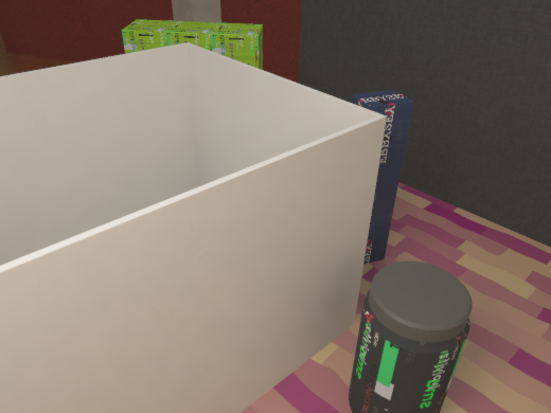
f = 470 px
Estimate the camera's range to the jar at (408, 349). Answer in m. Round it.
Approximately 0.30 m
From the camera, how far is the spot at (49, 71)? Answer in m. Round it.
Approximately 0.42 m
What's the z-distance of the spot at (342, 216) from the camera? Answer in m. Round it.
Approximately 0.36 m
